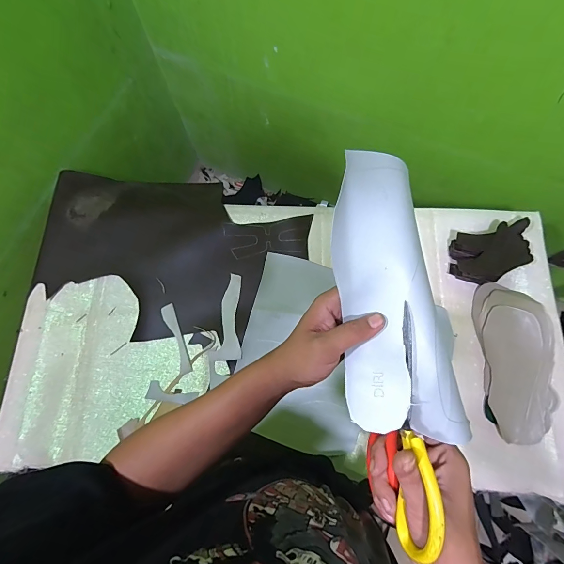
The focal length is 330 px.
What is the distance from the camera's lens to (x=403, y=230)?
12.21 inches

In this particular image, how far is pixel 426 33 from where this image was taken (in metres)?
0.753

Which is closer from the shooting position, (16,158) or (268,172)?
(16,158)

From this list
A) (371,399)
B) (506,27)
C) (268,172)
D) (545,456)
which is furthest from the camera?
(268,172)

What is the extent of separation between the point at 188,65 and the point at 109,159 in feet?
1.331

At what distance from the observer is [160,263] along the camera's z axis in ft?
2.614

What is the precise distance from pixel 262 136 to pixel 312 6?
1.850ft

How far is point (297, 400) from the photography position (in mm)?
699

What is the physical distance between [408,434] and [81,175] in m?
0.891

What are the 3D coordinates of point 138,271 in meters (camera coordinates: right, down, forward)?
(-0.345, -0.026, 0.803)

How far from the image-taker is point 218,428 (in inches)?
13.99

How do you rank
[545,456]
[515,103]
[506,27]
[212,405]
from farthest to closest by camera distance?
[515,103], [506,27], [545,456], [212,405]

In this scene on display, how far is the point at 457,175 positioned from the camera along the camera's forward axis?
3.230ft

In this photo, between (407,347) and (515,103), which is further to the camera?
(515,103)

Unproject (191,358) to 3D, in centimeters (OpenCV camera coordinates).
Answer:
(-19.9, 16.7, 73.3)

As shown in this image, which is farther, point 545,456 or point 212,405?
point 545,456

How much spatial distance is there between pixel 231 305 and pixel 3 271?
0.716 m

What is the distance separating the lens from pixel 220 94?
116.5cm

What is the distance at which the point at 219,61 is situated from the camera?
103.8 centimetres

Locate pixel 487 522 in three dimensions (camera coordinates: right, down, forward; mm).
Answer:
(725, 848, 1178)

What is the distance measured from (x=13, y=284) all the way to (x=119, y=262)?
43.6 centimetres

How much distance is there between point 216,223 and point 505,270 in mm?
645

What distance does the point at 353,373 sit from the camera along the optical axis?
0.308m
